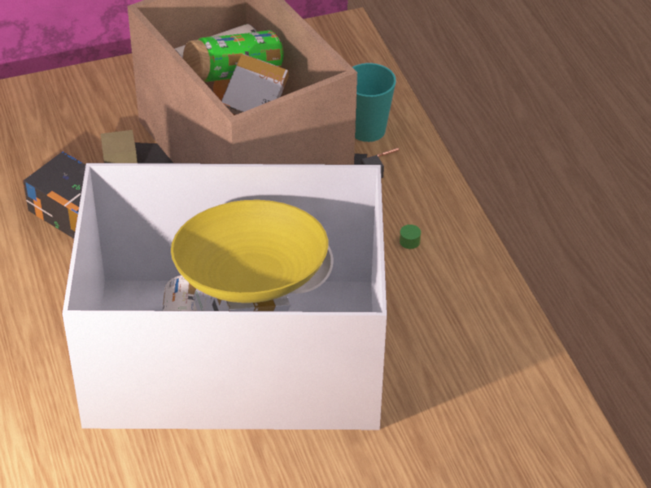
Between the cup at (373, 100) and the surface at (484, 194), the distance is 1.19 metres.
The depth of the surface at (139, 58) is 2.24 metres.
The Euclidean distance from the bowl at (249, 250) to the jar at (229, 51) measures 0.35 metres.
